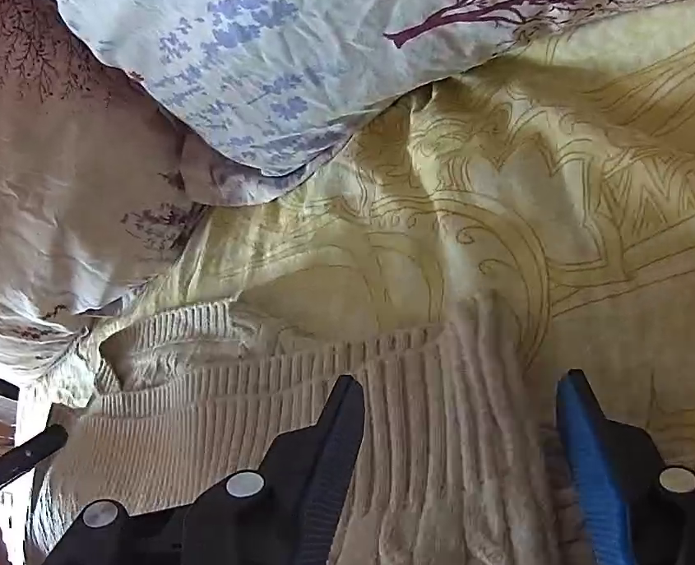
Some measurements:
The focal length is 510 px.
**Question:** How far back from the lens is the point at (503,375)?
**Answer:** Depth: 5.0 inches.

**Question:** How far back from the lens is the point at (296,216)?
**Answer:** Depth: 9.3 inches.

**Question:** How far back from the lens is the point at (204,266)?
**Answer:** Depth: 11.2 inches.

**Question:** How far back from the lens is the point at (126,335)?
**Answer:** Depth: 12.2 inches.

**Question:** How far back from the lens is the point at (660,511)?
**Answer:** Depth: 2.4 inches.

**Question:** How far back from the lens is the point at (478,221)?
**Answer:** Depth: 6.3 inches.

